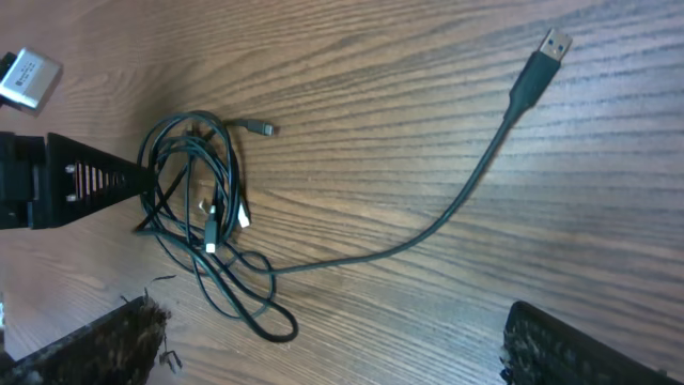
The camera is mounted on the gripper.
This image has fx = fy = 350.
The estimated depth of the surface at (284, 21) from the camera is 28.1 centimeters.
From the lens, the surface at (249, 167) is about 31.1 centimeters away.
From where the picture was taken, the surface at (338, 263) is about 26.3 centimeters away.
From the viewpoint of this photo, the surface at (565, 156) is 18.3 centimeters away.
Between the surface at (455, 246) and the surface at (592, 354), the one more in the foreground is the surface at (592, 354).
